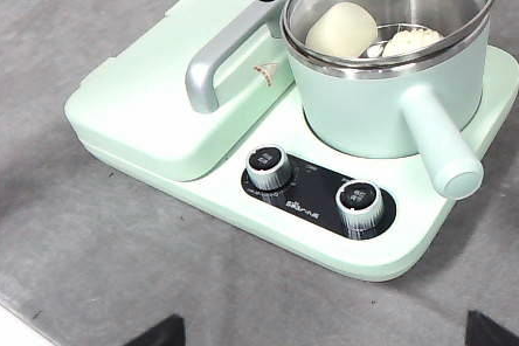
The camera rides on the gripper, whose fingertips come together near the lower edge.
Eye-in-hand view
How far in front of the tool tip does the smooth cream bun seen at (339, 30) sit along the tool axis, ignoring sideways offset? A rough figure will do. Something like 34 cm.
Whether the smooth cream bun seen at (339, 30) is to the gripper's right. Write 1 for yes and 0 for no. 1
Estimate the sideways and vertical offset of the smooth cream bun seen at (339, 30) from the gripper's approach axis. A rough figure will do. Move 1 cm to the right and 5 cm up.
